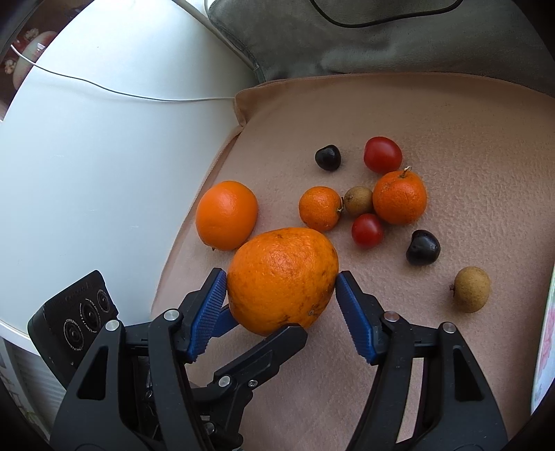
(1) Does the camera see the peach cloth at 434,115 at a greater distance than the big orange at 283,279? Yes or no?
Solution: Yes
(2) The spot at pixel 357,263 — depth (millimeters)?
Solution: That's 154 mm.
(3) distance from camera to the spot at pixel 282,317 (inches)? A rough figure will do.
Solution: Around 4 in.
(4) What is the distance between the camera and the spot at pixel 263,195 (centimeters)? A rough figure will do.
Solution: Its depth is about 25 cm.
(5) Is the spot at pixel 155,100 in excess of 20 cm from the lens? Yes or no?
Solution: Yes
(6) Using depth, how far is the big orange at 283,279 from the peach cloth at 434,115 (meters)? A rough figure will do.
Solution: roughly 0.20 m
